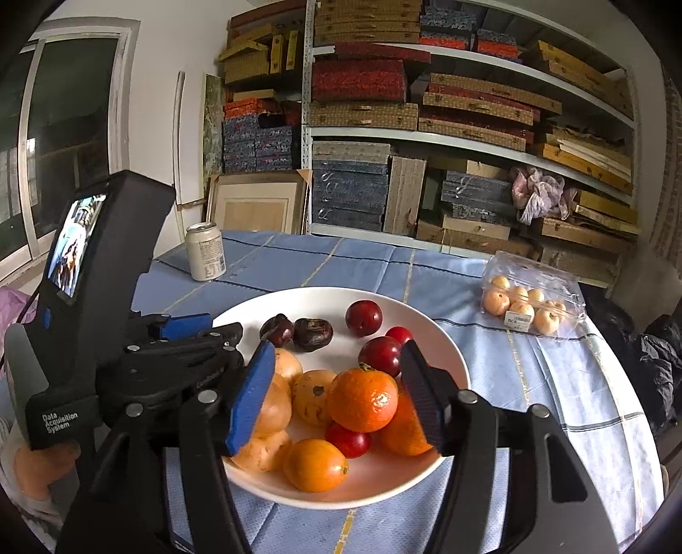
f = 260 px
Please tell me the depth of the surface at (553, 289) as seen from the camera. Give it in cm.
28.3 centimetres or so.

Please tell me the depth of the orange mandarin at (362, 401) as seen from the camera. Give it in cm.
14.3 centimetres or so.

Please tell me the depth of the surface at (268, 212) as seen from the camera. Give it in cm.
128.6 centimetres or so.

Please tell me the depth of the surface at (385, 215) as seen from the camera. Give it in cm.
127.3 centimetres or so.

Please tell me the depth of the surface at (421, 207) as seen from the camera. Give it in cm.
129.6 centimetres or so.

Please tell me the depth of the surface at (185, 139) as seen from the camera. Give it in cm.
114.0 centimetres or so.

